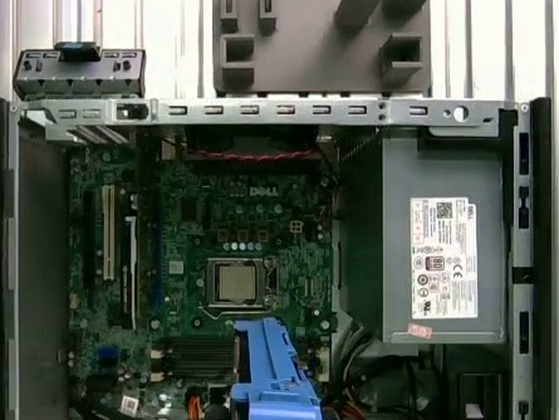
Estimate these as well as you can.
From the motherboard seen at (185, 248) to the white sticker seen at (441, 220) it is 23.0 centimetres.
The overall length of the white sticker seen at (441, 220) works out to 7.7 centimetres.
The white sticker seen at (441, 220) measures 4.2 centimetres across.
